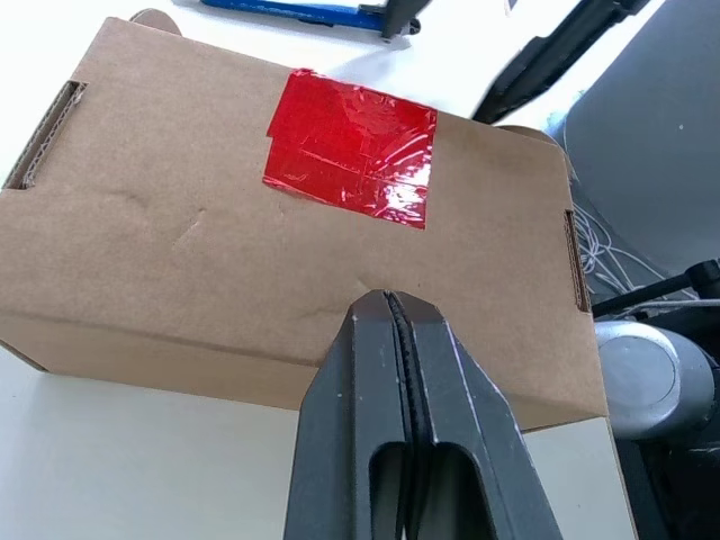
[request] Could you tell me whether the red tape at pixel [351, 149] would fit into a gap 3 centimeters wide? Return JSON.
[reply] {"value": false}
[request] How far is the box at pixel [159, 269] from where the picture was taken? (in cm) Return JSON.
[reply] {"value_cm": 9.8}
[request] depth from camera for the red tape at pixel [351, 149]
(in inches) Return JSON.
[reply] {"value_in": 5.0}
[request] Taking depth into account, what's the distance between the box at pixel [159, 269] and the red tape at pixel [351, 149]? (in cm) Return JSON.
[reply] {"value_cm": 6.1}
